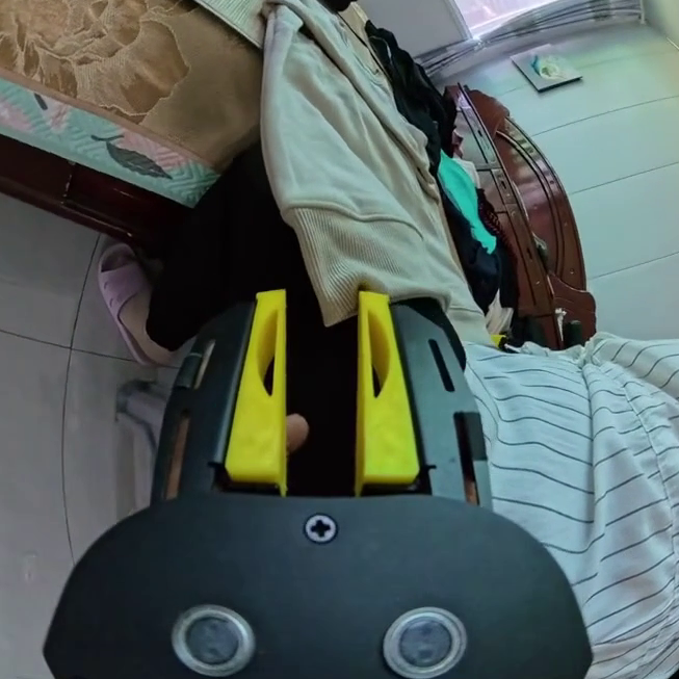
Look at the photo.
> Estimate how far from the lens the surface at x=106, y=217 is. (in m)
The depth is 1.03 m.
> Looking at this photo, what's the depth of the surface at x=413, y=93, in m?
1.99 m.
> Depth reading at the surface at x=133, y=213, in m?
Close to 1.11 m.
> Where along the depth axis is the surface at x=110, y=382, counting from the camera, in m?
Its depth is about 1.14 m.
